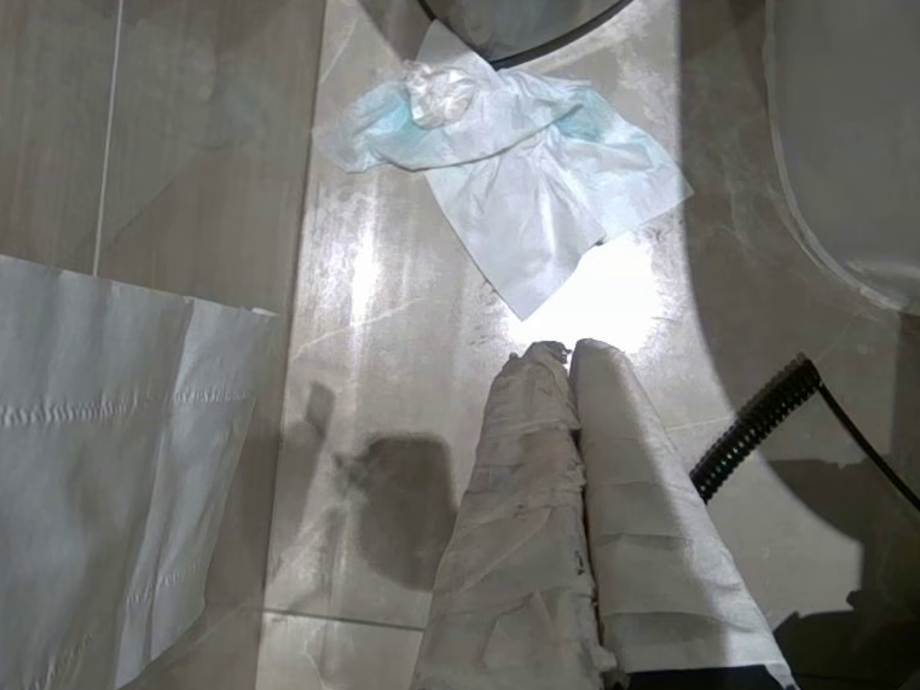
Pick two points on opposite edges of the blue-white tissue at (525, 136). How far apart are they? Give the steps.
Physical span ≈ 14.0 cm
Edge pixels: (452, 224), (573, 80)
Span in pixels = sqrt((573 - 452)^2 + (224 - 80)^2) = 188 px
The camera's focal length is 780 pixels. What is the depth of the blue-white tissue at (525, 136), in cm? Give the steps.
Distance from the camera = focal length * physical span / span in pixels = 780 * 14.0 / 188 = 58.1 cm
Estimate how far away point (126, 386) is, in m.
0.156
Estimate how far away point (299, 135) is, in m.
0.566
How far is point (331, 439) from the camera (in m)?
0.594
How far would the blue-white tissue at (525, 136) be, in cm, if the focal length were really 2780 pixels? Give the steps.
Distance from the camera = focal length * physical span / span in pixels = 2780 * 14.0 / 188 = 207.0 cm
